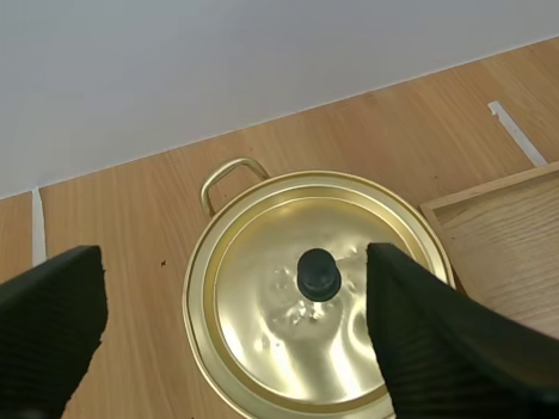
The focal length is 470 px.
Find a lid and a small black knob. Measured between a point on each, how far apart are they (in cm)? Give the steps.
Lid: pixel (274, 295), depth ≈ 29.1 cm
Small black knob: pixel (319, 279), depth ≈ 26.7 cm
Gap in the image plane ≈ 3.1 cm
Depth gap = 29.1 - 26.7 = 2.4 cm
Straight-line distance = sqrt(gap in the image plane^2 + depth gap^2) = sqrt(3.1^2 + 2.4^2) = 3.9 cm
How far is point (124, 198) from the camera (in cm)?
43.3
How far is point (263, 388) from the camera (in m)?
0.264
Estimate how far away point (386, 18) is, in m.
0.416
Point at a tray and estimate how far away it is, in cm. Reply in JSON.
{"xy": [518, 233], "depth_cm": 36.9}
